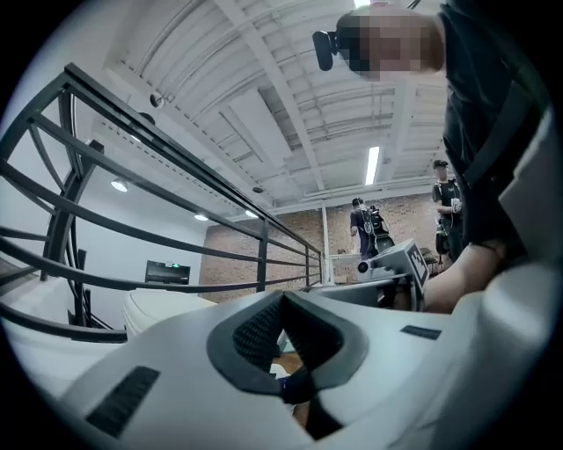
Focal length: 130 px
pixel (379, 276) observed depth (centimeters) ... 15.5
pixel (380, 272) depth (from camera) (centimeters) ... 15.7
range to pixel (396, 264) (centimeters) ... 14.9
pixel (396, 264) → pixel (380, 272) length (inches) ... 1.0
